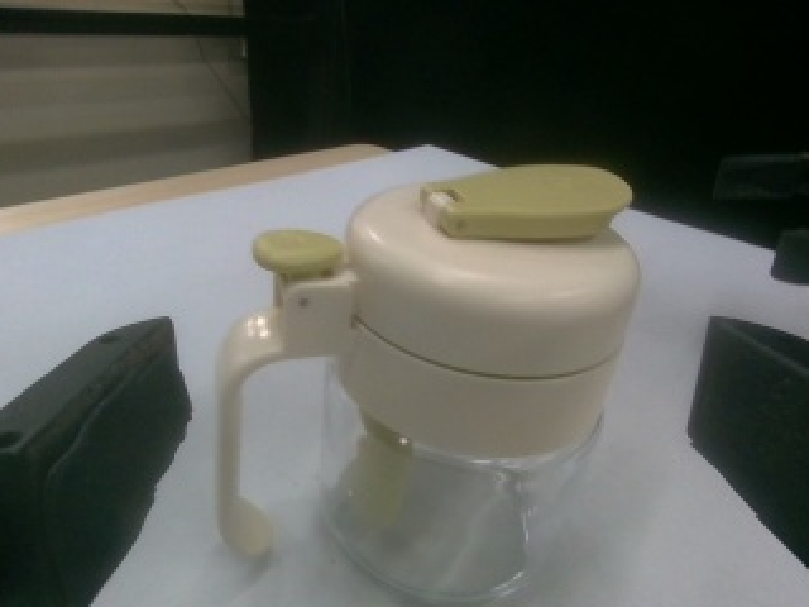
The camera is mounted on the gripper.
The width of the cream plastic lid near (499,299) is 7 centimetres.
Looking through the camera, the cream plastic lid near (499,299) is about 12 centimetres away.
